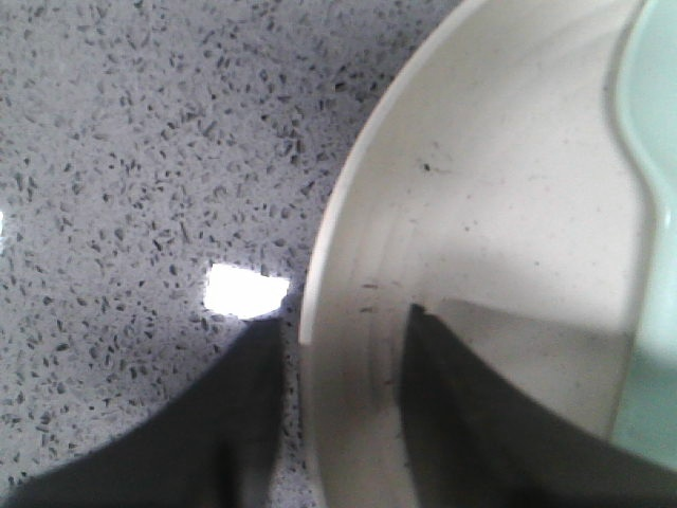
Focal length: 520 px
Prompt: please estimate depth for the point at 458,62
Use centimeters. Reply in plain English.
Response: In this image, the depth of the point at 458,62 is roughly 11.1 centimeters.

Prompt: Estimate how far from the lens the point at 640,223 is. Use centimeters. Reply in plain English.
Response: The depth of the point at 640,223 is 12.5 centimeters.

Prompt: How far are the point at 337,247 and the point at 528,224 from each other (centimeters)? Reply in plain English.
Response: The point at 337,247 and the point at 528,224 sit about 4.9 centimeters from each other.

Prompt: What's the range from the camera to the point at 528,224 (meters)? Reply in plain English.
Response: In camera coordinates, the point at 528,224 has a depth of 0.127 meters.

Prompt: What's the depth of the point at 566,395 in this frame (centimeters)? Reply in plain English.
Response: The point at 566,395 lies at roughly 12.7 centimeters from the camera.

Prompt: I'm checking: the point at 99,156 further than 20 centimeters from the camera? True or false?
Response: false

